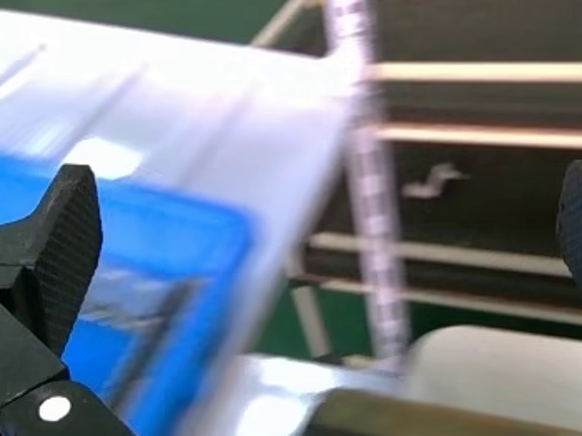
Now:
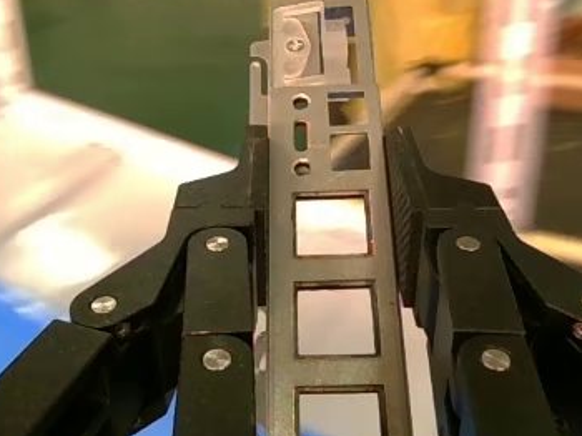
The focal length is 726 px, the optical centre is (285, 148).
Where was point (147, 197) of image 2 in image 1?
[70, 74]
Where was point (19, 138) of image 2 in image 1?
out of view
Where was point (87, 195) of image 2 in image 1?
[18, 80]
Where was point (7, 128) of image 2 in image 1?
out of view
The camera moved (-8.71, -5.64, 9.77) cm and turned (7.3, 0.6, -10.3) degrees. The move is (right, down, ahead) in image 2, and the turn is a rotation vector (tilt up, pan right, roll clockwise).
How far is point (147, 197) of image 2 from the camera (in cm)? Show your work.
In image 1: (70, 74)
Lens distortion: small
With the camera's turn undone = (70, 74) rotated by (-7.3, -0.6, 10.3) degrees = (72, 128)
Shift in x = 72 - 147 = -75 px
Pixels from centre = 72 - 285 = -213 px
Depth = (focal length * move right - pixels from centre * move ahead) / shift = (726 * (-8.71) - (-213) * 9.77) / (-75) = (-6323.46 - (-2081.01)) / (-75) = -4242.45 / (-75) = 56.6 cm
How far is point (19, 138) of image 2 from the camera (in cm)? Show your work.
In image 1: out of view, so can't triangulate
Estimated depth: about 59.9 cm
